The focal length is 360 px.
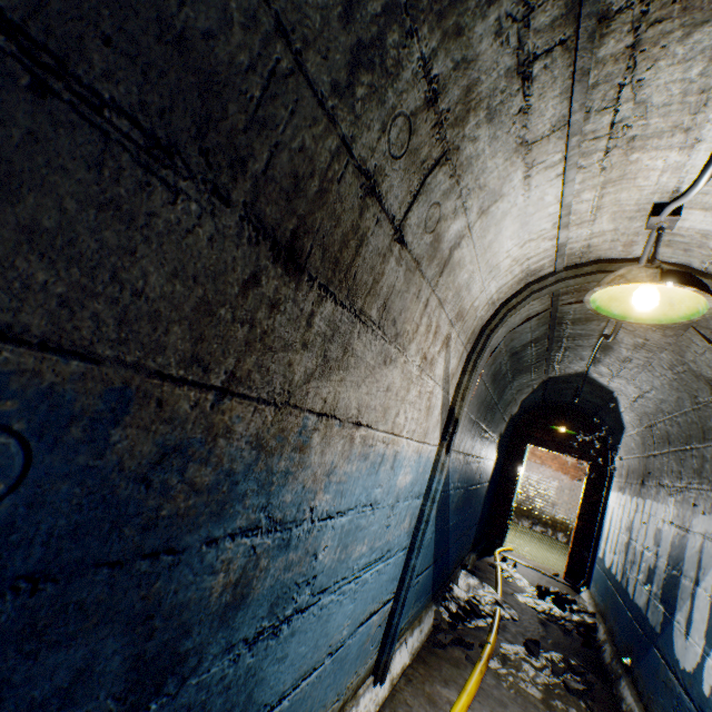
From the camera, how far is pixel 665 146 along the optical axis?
146cm

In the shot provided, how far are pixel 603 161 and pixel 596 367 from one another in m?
3.40

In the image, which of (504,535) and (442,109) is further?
(504,535)

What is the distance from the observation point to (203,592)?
2.68ft

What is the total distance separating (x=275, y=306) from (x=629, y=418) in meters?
5.65

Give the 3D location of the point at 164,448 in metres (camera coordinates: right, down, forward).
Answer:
(-0.35, 0.17, 0.65)

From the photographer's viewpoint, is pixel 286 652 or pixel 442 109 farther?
pixel 286 652

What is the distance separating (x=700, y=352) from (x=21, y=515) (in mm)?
3591

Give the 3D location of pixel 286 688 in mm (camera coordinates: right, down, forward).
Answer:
(-247, 1180, 1265)

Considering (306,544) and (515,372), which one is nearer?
(306,544)

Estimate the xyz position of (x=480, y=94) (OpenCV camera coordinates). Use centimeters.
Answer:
(40, -84, 114)

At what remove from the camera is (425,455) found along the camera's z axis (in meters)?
2.17

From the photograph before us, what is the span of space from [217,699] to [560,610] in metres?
5.28

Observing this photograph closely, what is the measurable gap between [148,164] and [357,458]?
3.68ft

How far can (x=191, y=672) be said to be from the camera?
84 centimetres

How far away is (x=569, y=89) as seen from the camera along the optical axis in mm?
1250

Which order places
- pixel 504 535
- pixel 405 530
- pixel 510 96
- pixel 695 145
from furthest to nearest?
1. pixel 504 535
2. pixel 405 530
3. pixel 695 145
4. pixel 510 96

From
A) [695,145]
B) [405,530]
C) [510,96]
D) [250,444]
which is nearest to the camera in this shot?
[250,444]

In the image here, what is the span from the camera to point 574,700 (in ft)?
9.19

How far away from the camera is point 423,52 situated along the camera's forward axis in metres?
0.94

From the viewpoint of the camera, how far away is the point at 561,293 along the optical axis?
271 cm

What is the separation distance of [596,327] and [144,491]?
3716mm

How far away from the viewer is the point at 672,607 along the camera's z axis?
9.01ft
